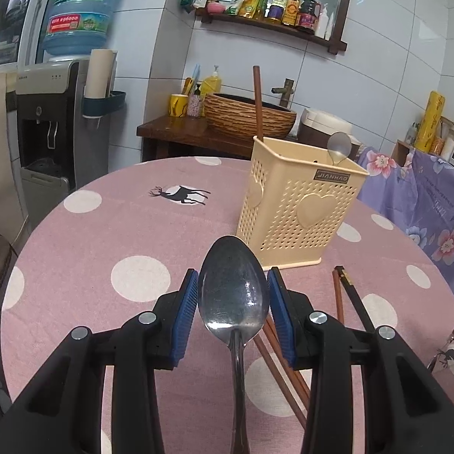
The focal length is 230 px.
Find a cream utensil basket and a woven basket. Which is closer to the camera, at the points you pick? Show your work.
Cream utensil basket: at (299, 197), depth ≈ 24.1 cm
Woven basket: at (231, 114), depth ≈ 76.9 cm
Compare the depths: 24.1 < 76.9
Closer to the camera: cream utensil basket
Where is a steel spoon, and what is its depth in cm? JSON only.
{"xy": [339, 143], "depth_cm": 28.5}
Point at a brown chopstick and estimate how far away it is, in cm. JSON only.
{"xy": [261, 346], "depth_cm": 20.2}
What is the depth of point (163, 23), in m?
0.638
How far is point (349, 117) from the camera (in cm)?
109.0
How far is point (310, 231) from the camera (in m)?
0.284
